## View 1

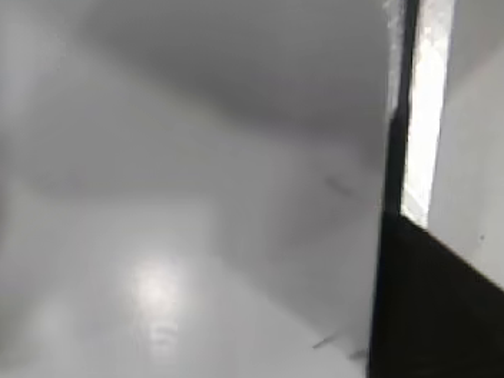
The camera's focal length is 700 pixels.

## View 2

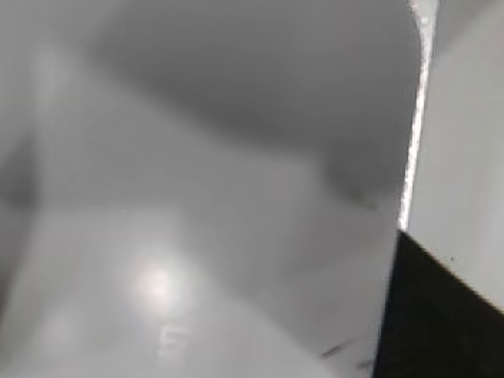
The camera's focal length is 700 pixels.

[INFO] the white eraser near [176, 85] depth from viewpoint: 9.0 centimeters
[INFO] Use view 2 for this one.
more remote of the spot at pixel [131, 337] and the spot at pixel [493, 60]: The spot at pixel [493, 60]
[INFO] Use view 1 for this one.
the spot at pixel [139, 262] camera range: 10.3 centimeters
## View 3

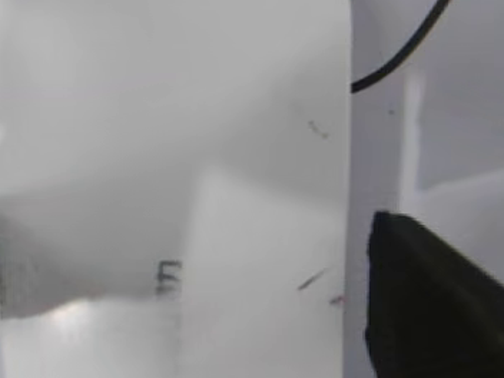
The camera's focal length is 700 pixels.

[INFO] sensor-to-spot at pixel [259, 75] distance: 11.3 centimeters
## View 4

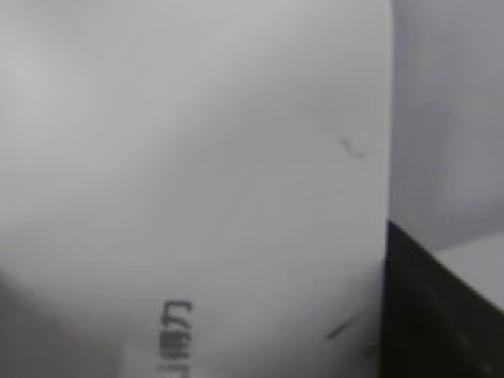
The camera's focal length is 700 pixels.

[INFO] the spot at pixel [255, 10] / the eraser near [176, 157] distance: 2.4 centimeters
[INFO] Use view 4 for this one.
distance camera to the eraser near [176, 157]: 9.9 centimeters
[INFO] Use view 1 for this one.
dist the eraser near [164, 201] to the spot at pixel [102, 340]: 2.8 centimeters
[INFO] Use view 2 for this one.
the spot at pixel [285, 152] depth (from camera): 9.5 centimeters
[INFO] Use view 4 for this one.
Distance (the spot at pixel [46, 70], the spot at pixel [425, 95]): 7.2 centimeters
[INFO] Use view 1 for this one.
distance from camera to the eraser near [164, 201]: 9.8 centimeters
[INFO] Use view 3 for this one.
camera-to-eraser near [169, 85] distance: 11.1 centimeters
